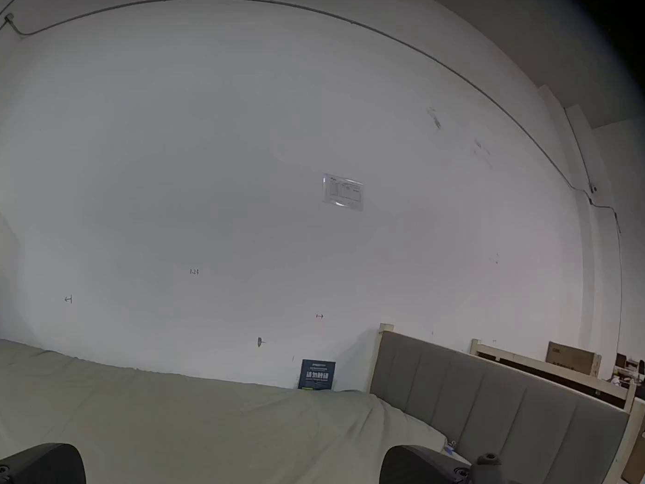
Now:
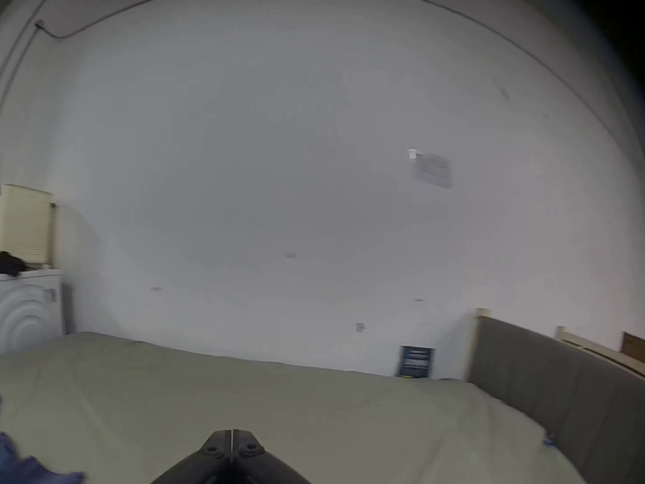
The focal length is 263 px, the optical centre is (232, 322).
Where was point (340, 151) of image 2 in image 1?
[251, 174]
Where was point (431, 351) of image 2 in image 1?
[332, 365]
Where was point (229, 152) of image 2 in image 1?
[147, 169]
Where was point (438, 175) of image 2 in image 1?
[349, 198]
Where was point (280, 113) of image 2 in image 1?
[200, 134]
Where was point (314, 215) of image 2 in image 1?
[219, 233]
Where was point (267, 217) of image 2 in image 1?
[174, 234]
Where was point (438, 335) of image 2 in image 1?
[340, 349]
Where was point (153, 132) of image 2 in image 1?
[81, 144]
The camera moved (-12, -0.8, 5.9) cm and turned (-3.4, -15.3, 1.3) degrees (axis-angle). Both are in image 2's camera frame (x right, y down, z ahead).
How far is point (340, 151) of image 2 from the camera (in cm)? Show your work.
Same point in image 1: (251, 174)
Lens distortion: too large to triangulate
Estimated depth ≈ 96.3 cm
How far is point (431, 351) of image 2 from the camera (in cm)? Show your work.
Same point in image 1: (332, 365)
Lens distortion: too large to triangulate
Estimated depth ≈ 100.7 cm
